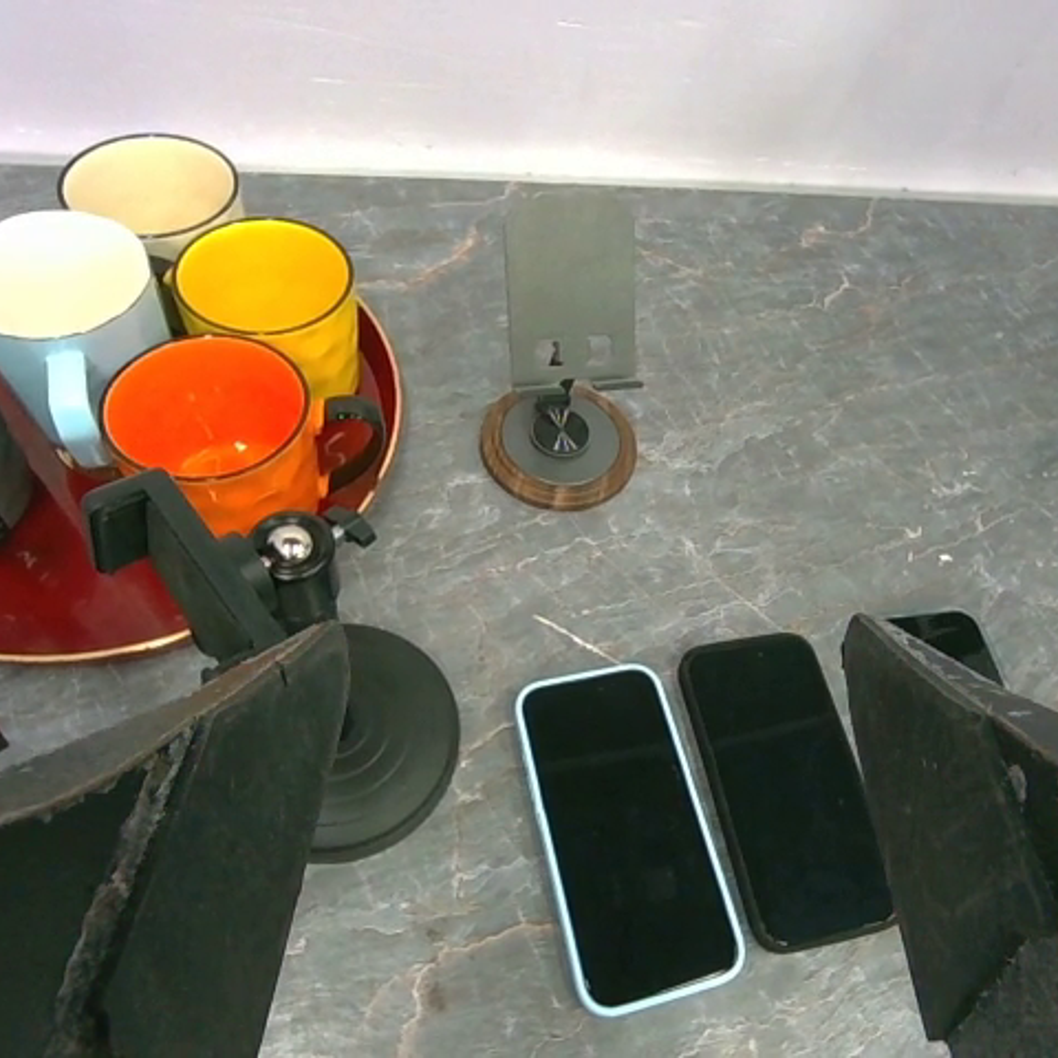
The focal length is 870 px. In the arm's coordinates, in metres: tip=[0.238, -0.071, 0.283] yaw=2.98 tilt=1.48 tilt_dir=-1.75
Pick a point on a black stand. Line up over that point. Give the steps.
Black stand: pixel (247, 594)
Going straight down, the gripper lands at: (498, 930)
Gap right in the image ≈ -0.083 m
Gap up in the image ≈ 0.051 m
Image right, in the arm's axes = (cos(yaw), sin(yaw)) = (cos(2.98), sin(2.98)) = (-0.987, 0.161)
Image up, in the arm's axes = (-sin(yaw), cos(yaw)) = (-0.161, -0.987)
Move = gap right × image right + gap up × image up = -0.083 × (-0.987, 0.161) + 0.051 × (-0.161, -0.987) = (0.074, -0.064) m
Target = tip + move = (0.238, -0.071) + (0.074, -0.064) = (0.312, -0.135) m
Distance to move = √(0.074² + (-0.064)²) = 0.098 m
Lined up before the move (within 0.02 m)? 0.098 ≥ 0.02, so no
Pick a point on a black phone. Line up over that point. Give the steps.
Black phone: pixel (781, 765)
Going straight down, the gripper lands at: (498, 930)
Gap right in the image ≈ 0.133 m
Gap up in the image ≈ 0.077 m
Image right, in the arm's axes = (cos(yaw), sin(yaw)) = (cos(2.98), sin(2.98)) = (-0.987, 0.161)
Image up, in the arm's axes = (-sin(yaw), cos(yaw)) = (-0.161, -0.987)
Move = gap right × image right + gap up × image up = 0.133 × (-0.987, 0.161) + 0.077 × (-0.161, -0.987) = (-0.144, -0.055) m
Target = tip + move = (0.238, -0.071) + (-0.144, -0.055) = (0.094, -0.126) m
Distance to move = √((-0.144)² + (-0.055)²) = 0.154 m
Lined up before the move (within 0.02 m)? 0.154 ≥ 0.02, so no
